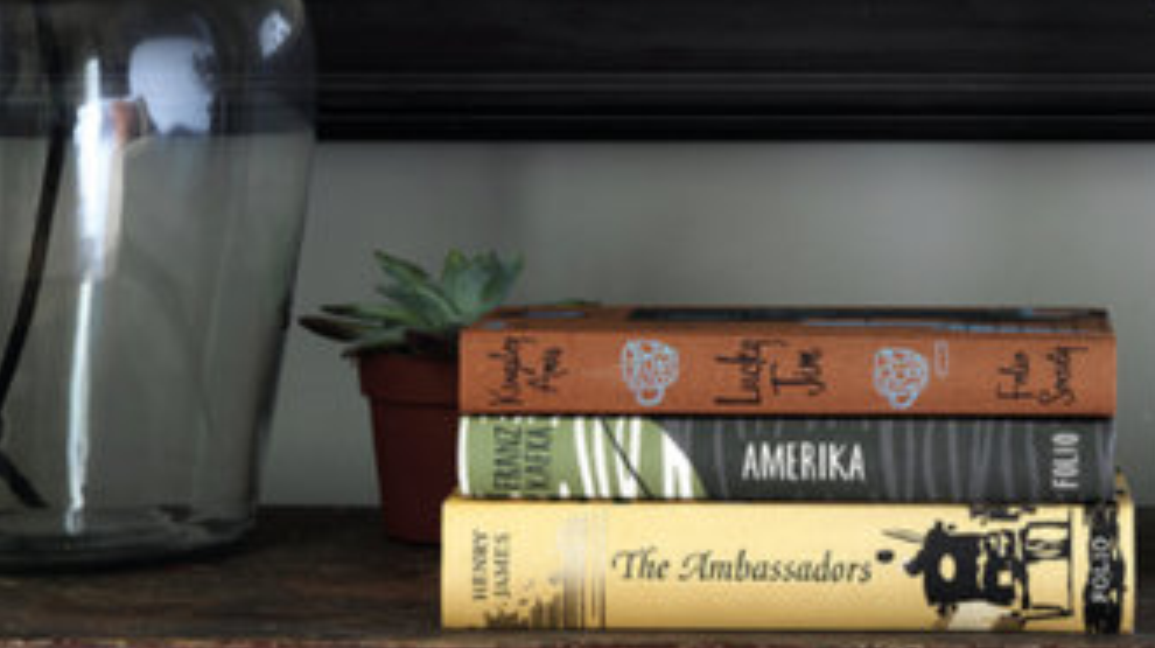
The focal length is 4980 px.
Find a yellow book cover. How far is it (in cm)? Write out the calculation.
Location: (782, 569)
Opposite edges: (439, 562), (1125, 569)
Span in pixels = sqrt((1125 - 439)^2 + (569 - 562)^2) = 686 px
Real span ≈ 20.0 cm
Depth = focal length * real span / span in pixels = 4980 * 20.0 / 686 = 145.2 cm
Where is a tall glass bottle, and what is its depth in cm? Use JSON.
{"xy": [33, 204], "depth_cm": 153.7}
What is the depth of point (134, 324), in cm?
155.0
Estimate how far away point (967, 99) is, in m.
1.703
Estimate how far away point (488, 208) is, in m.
1.725
